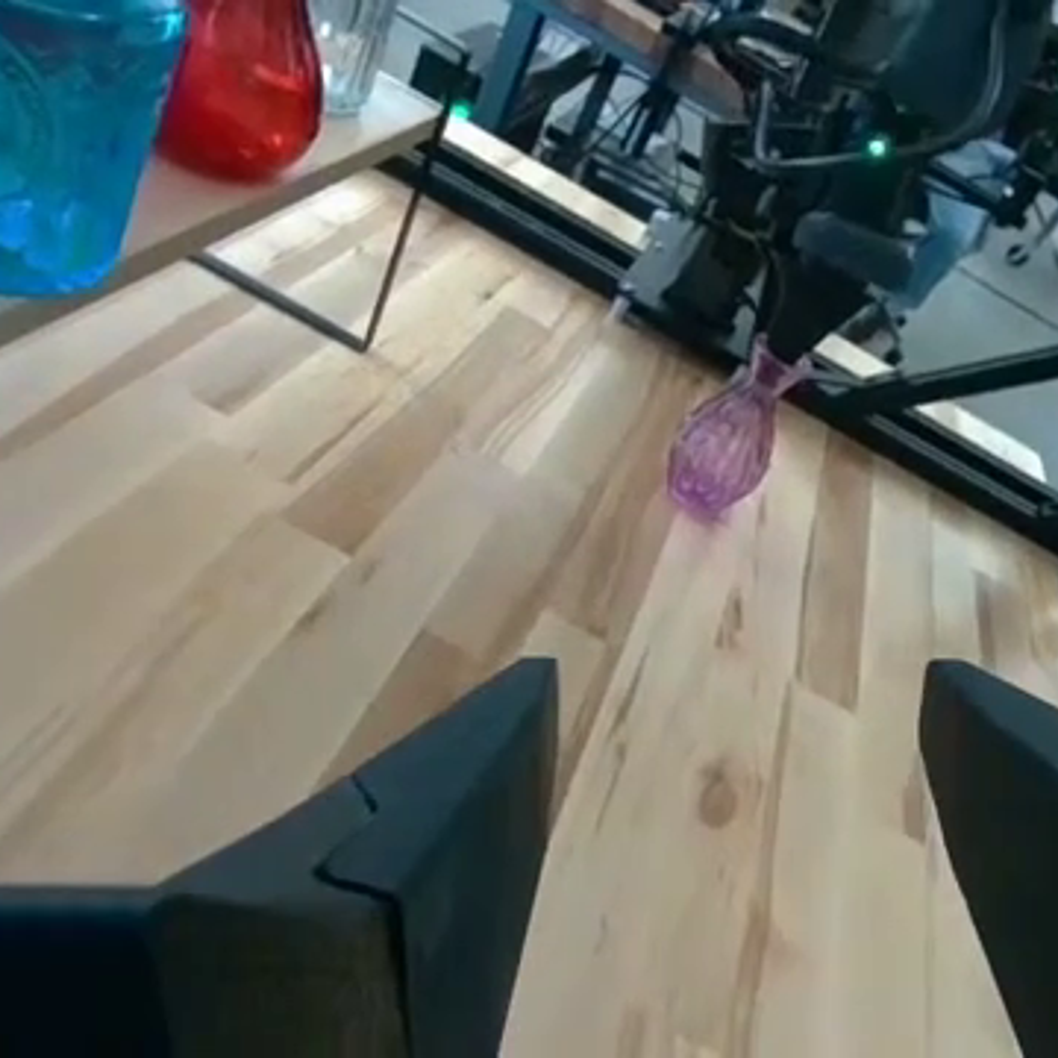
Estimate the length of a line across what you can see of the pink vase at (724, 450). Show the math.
Real size ~ 10.5 cm
Edge pixels: (694, 511), (771, 356)
Size in pixels = sqrt((771 - 694)**2 + (511 - 356)**2) = 173 px
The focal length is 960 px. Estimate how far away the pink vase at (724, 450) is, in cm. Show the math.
Depth = focal length * real size / size in pixels = 960 * 10.5 / 173 = 58.3 cm
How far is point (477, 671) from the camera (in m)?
0.420
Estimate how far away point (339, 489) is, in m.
0.464
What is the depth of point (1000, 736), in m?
0.086
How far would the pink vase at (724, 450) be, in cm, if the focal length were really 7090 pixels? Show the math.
Depth = focal length * real size / size in pixels = 7090 * 10.5 / 173 = 430.3 cm
